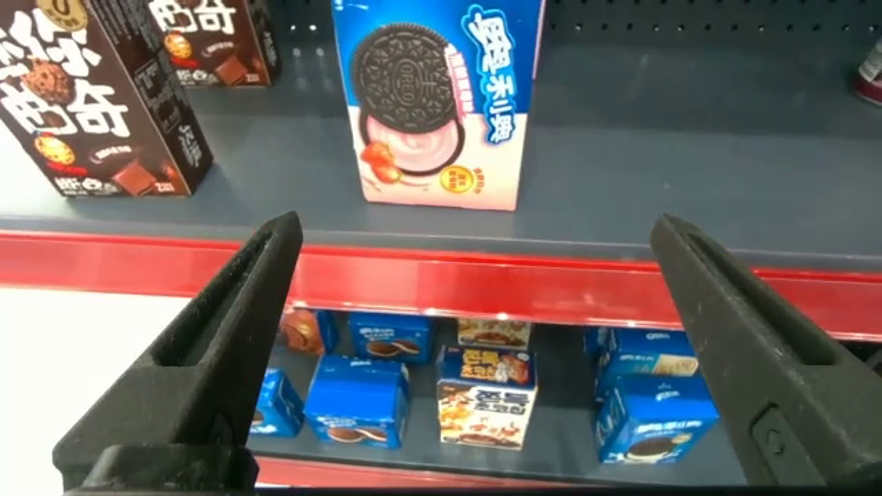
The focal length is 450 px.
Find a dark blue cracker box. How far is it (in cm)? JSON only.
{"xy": [356, 401], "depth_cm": 53.9}
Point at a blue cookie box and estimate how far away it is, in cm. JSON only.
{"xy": [280, 405], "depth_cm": 55.2}
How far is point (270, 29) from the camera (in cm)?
40.2
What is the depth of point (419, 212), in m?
0.284
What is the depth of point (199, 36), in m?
0.375
